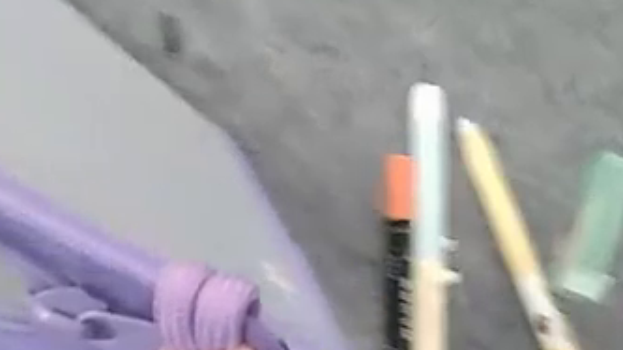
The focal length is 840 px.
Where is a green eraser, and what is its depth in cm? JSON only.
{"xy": [582, 272], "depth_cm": 33.1}
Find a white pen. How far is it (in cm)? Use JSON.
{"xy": [429, 100], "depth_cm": 33.3}
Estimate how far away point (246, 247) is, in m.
0.316
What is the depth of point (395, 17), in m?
0.336
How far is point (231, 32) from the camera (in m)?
0.322
